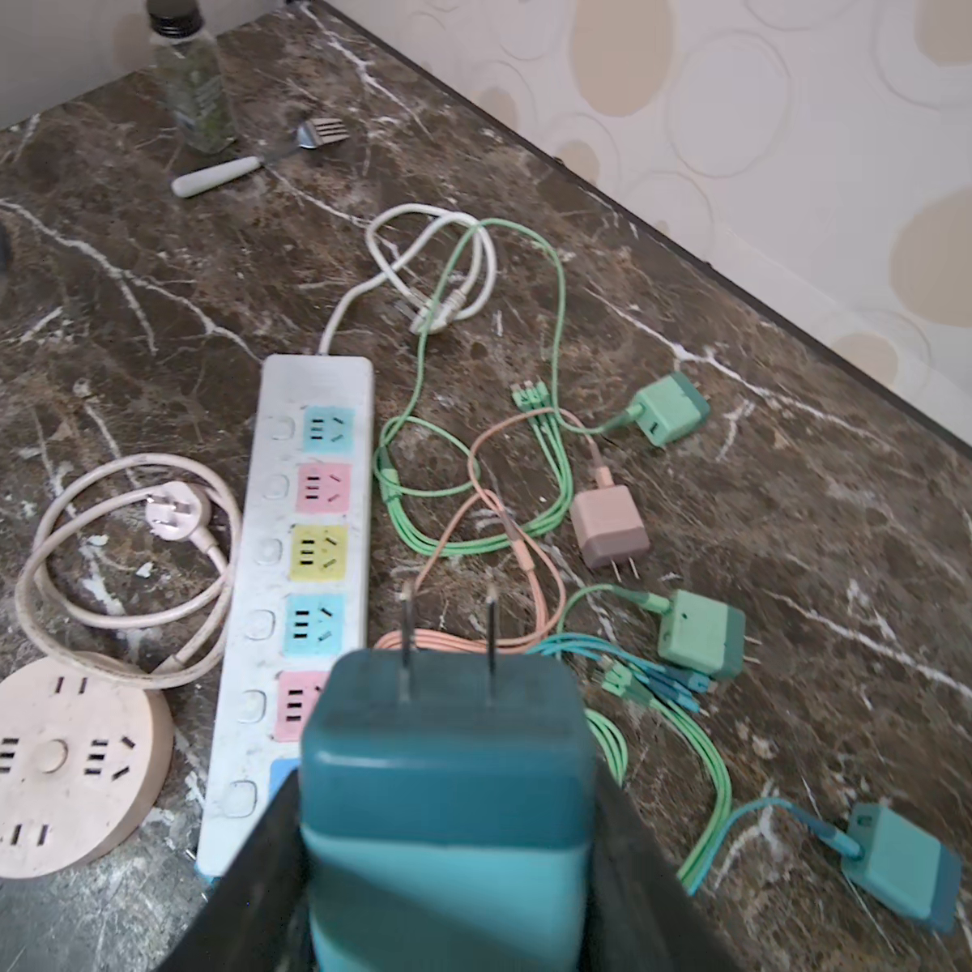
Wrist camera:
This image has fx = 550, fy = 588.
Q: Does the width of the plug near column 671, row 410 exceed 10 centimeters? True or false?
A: false
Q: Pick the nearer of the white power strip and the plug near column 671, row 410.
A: the white power strip
